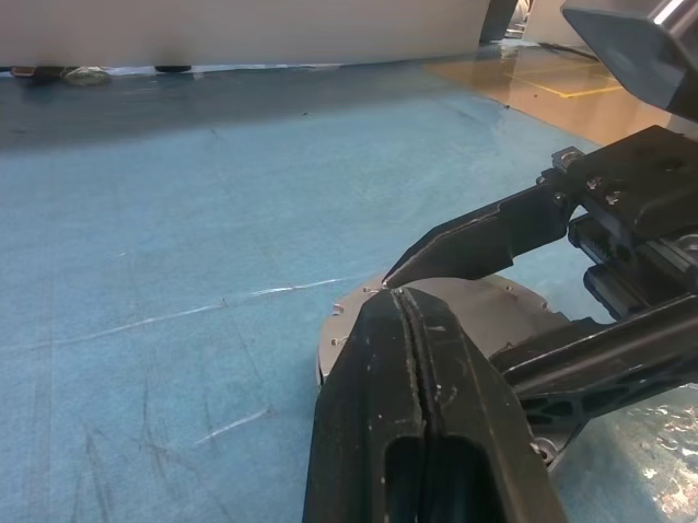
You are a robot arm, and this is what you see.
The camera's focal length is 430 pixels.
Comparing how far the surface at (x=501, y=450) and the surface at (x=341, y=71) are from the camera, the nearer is the surface at (x=501, y=450).
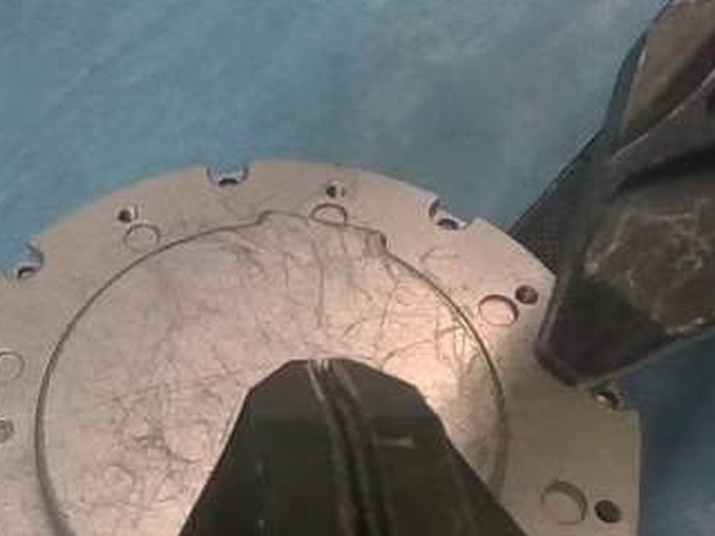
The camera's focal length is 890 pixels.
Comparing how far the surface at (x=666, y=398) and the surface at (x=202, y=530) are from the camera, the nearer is the surface at (x=202, y=530).
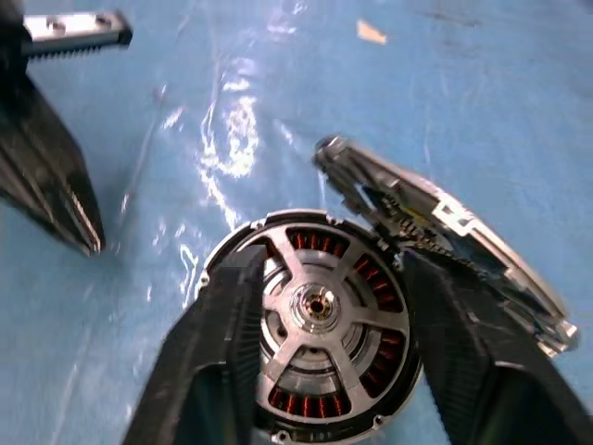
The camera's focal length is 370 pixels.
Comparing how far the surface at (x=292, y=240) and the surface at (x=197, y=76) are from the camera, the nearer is the surface at (x=292, y=240).
